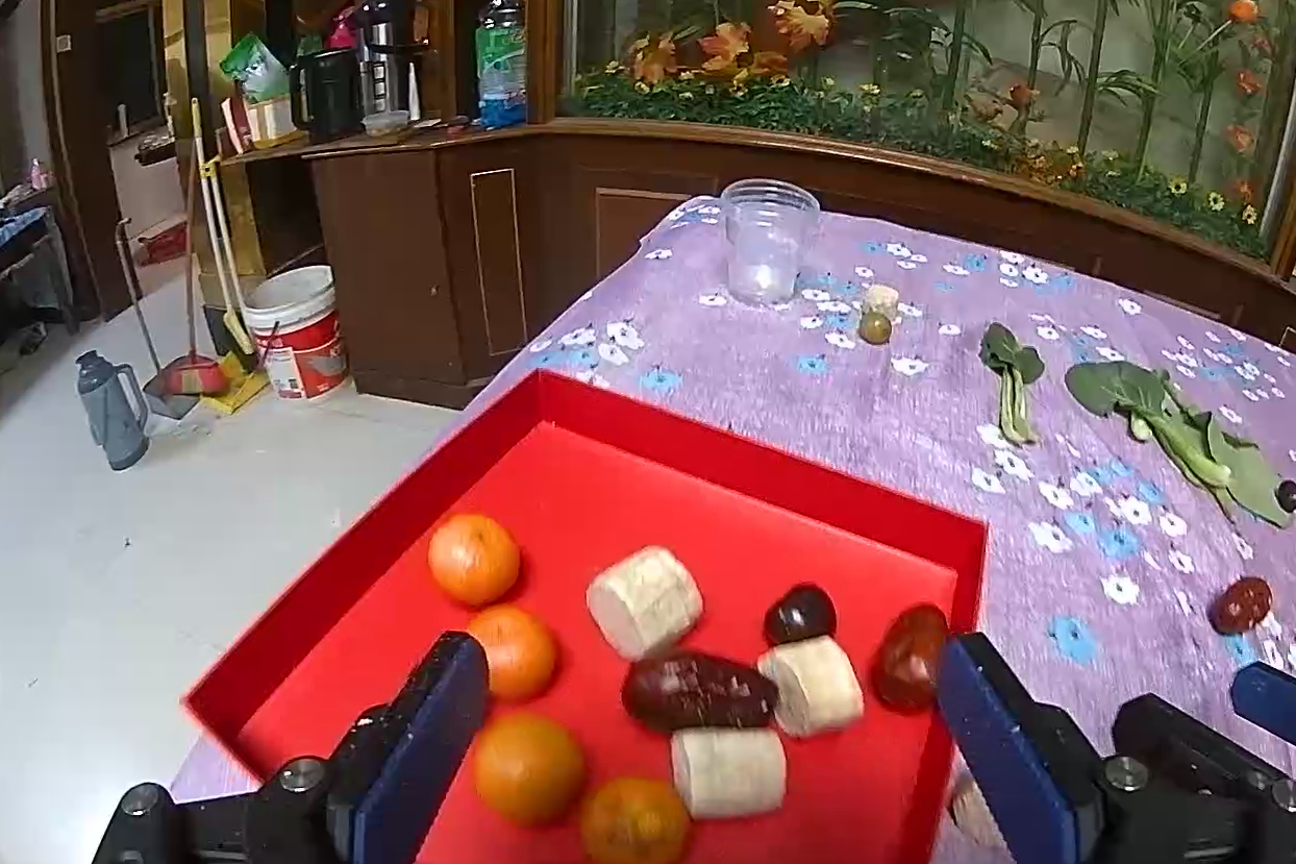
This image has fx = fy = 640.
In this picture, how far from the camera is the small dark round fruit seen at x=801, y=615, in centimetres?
roughly 23.2 centimetres
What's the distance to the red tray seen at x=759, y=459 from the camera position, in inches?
roughly 11.5 inches
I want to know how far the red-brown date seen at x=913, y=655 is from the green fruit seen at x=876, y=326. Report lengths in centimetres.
roughly 29.2 centimetres
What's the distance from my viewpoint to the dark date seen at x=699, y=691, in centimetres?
roughly 19.5 centimetres
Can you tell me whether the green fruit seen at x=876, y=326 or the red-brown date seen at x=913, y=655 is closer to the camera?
the red-brown date
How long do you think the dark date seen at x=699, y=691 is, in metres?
roughly 0.049 metres
